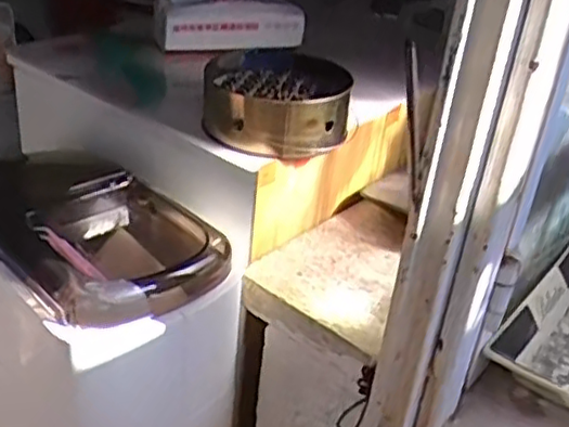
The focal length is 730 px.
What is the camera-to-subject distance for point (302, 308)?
0.652 meters

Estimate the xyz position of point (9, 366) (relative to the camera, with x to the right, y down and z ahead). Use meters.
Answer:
(-0.249, 0.139, 0.655)

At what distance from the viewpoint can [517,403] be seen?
0.578 meters

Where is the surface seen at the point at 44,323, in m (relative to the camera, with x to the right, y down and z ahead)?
(-0.182, 0.084, 0.551)

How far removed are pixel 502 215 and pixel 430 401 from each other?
6.38 inches

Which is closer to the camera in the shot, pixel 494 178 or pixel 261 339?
pixel 494 178

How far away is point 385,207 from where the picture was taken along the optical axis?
2.552 ft

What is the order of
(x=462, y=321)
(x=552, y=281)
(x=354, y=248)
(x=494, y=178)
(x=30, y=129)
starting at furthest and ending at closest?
(x=30, y=129)
(x=354, y=248)
(x=552, y=281)
(x=462, y=321)
(x=494, y=178)

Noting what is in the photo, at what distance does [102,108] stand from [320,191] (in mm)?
242

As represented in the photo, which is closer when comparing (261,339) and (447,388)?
(447,388)

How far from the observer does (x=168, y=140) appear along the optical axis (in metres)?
0.701

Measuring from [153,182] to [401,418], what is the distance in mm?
348

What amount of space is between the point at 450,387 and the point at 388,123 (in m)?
0.338

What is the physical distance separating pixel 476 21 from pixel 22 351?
446 millimetres

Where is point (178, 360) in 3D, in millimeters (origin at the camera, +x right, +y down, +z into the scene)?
(-84, 117, 580)

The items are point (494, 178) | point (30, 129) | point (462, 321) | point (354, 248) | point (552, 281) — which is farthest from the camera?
point (30, 129)

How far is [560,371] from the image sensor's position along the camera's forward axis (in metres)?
0.601

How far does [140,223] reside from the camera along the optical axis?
686mm

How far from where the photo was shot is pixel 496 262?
0.484 metres

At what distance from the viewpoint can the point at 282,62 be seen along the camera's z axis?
0.751 metres

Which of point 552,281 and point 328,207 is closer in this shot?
point 552,281

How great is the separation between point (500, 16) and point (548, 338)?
0.310 meters

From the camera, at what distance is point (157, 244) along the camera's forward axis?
0.706 meters
